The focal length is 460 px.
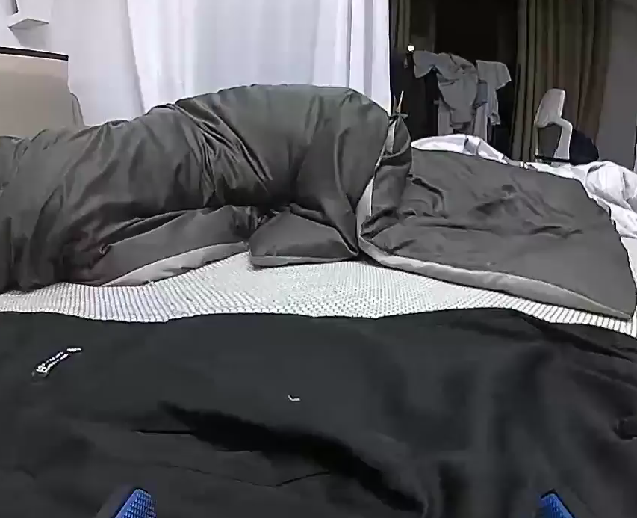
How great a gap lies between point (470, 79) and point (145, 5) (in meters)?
2.656

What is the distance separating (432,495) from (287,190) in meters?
0.727

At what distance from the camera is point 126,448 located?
9.70 inches

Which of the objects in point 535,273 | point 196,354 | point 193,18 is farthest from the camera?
point 193,18

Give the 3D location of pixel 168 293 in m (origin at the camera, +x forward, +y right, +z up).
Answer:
(0.628, -0.211, -0.043)

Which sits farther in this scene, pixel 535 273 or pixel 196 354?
pixel 535 273

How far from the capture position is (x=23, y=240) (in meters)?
0.687

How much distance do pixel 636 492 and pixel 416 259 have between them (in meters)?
0.519

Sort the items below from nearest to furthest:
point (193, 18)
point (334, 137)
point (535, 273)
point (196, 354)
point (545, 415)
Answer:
1. point (545, 415)
2. point (196, 354)
3. point (535, 273)
4. point (334, 137)
5. point (193, 18)

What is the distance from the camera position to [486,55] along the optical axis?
12.593ft

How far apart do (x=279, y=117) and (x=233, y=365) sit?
24.95 inches

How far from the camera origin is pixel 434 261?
0.671 metres

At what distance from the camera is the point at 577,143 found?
250.1 centimetres

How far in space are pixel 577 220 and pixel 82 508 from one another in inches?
36.21

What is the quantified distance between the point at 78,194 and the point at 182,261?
232mm

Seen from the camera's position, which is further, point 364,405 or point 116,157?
point 116,157

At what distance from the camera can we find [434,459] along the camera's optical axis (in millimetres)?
206

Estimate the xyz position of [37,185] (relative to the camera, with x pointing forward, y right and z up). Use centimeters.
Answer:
(71.0, -49.4, 15.6)

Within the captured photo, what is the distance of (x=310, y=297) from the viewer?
1.911 ft

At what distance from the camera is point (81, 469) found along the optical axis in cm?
22.5

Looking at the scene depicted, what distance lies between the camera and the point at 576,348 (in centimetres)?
38.5

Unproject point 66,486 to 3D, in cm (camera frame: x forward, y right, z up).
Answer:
(21.2, -14.7, -12.1)

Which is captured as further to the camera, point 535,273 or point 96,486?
point 535,273
